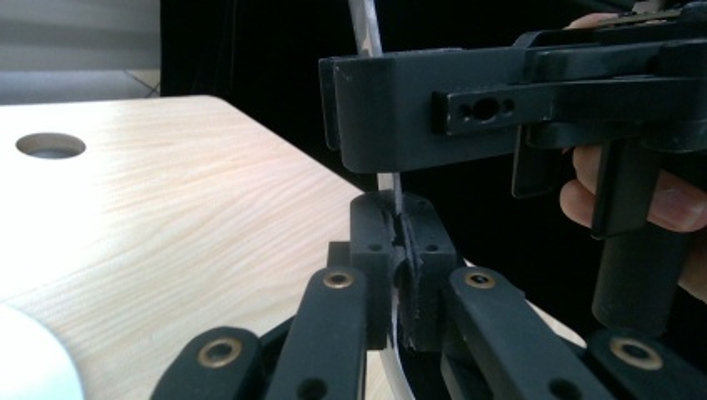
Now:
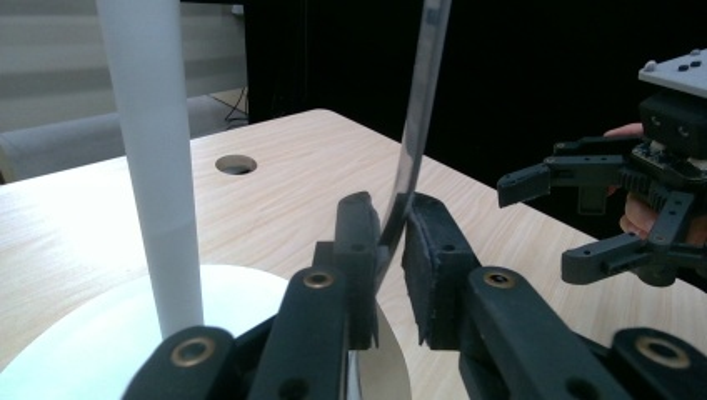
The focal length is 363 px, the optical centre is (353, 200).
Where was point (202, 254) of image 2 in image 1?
out of view
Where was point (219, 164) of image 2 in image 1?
[28, 142]
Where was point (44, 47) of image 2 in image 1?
out of view
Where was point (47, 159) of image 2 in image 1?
out of view
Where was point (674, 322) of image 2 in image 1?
hidden
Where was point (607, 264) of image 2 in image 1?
moved
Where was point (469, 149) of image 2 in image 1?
hidden
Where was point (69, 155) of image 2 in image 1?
out of view
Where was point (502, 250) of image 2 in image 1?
hidden
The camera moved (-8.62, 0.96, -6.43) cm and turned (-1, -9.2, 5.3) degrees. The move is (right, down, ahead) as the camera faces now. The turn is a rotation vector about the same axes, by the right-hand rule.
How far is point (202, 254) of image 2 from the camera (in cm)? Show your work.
Match in image 1: out of view, so can't triangulate
Depth ≈ 31.6 cm
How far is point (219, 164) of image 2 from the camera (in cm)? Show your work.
Match in image 1: (28, 142)
Lens distortion: small
With the camera's turn undone = (28, 142) rotated by (1, 9.2, -5.3) degrees = (116, 167)
Shift in x = 116 - 219 = -103 px
Pixels from centre = 116 - 353 = -237 px
Depth = (focal length · move right - pixels from centre · move ahead) / shift = (363 · (-8.62) - (-237) · (-6.43)) / (-103) = (-3129.06 - 1523.91) / (-103) = -4652.97 / (-103) = 45.2 cm
